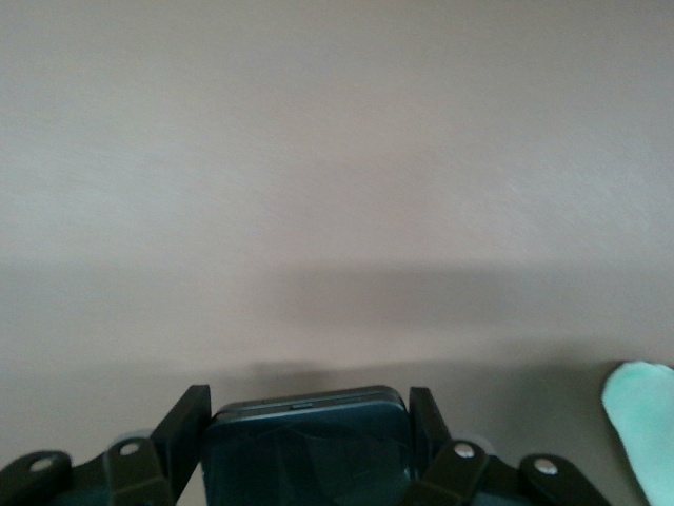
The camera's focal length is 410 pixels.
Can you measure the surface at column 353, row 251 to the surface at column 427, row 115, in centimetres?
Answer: I'd say 8.0 centimetres.
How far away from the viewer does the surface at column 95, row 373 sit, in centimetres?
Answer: Roughly 20.9 centimetres.
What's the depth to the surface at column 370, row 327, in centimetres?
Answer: I'd say 21.4 centimetres.
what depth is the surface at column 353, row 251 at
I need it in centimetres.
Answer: It's roughly 21.2 centimetres from the lens.
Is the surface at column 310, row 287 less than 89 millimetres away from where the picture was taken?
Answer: No.
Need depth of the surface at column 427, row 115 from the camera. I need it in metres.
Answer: The depth is 0.211 metres.
